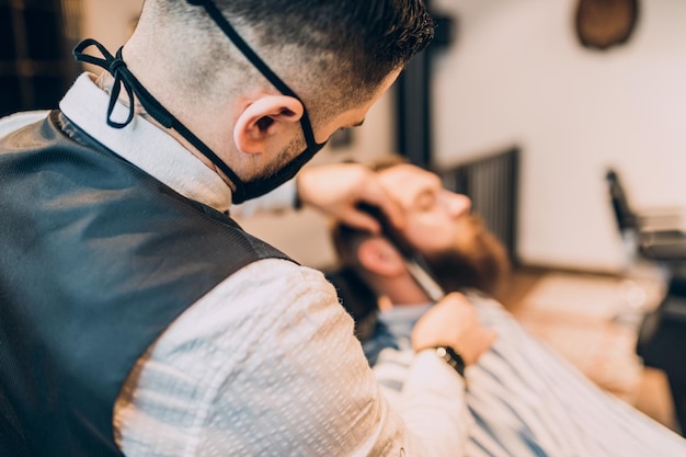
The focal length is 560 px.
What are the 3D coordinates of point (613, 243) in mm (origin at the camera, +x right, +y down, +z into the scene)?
(2264, 129, 4672)

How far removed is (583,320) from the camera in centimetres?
389

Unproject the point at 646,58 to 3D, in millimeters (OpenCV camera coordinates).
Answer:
(2338, -1311, 4301)

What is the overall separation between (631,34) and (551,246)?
5.97 feet

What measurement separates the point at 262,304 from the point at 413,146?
482 centimetres

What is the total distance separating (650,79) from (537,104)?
2.85ft

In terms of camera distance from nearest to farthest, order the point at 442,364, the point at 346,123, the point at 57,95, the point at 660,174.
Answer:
the point at 346,123 → the point at 442,364 → the point at 57,95 → the point at 660,174

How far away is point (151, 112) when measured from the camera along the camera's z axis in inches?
27.0

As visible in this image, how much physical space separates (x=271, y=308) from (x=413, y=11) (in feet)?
1.37

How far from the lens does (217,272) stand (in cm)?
60

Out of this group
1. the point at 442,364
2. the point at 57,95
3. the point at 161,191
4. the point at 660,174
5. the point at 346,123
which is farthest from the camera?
the point at 660,174

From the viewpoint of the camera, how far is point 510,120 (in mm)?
4992

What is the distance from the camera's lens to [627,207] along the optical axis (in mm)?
3732

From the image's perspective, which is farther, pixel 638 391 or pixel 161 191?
pixel 638 391

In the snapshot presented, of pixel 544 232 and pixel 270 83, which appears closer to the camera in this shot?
pixel 270 83

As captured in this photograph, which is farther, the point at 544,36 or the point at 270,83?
the point at 544,36

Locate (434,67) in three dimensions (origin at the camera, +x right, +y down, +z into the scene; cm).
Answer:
(87, -153, 528)

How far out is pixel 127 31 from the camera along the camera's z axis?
9.36 feet

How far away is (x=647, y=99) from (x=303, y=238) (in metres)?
2.89

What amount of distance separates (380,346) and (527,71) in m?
3.86

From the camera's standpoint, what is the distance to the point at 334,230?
75.3 inches

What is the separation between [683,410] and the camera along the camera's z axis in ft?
5.36

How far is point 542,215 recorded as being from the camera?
4988 millimetres
